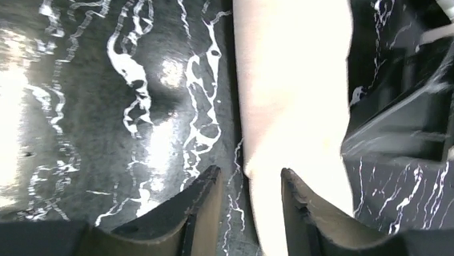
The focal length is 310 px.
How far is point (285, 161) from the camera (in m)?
0.262
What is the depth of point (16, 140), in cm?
19.9
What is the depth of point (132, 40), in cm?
21.3
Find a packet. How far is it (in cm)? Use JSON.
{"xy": [292, 58], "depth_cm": 22.6}
